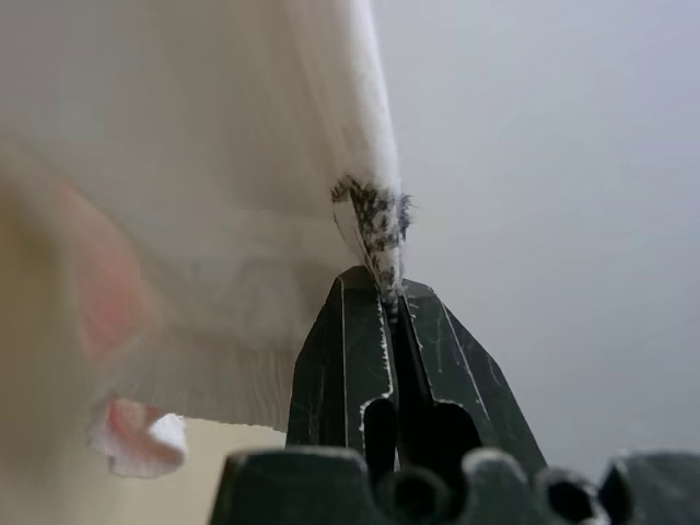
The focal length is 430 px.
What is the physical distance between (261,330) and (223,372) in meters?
0.020

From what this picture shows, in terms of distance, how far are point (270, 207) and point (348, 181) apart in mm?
32

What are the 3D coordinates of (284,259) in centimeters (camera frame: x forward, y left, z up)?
(10.1, 1.4, 0.0)

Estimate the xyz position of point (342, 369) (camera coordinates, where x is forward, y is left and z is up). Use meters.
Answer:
(0.061, 0.000, -0.016)

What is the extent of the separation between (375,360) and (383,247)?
0.018 m

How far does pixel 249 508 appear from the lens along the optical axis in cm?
4.5

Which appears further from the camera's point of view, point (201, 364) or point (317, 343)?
point (201, 364)

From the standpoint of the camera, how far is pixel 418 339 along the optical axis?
6.6 cm

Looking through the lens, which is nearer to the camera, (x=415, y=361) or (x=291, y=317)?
(x=415, y=361)

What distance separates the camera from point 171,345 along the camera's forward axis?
0.127 metres

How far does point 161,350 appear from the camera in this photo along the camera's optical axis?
0.425 feet

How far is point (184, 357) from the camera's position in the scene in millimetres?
125

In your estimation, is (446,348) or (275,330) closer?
(446,348)

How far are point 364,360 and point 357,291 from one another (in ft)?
0.043

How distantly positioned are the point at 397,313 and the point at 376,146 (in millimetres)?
27

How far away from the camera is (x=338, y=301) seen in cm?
7.0

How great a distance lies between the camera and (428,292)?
73 millimetres

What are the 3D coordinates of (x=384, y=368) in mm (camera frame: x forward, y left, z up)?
(61, -6, -15)

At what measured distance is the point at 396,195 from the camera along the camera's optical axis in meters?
0.068

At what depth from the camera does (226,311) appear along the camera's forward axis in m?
0.114

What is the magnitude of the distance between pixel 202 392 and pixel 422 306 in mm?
81
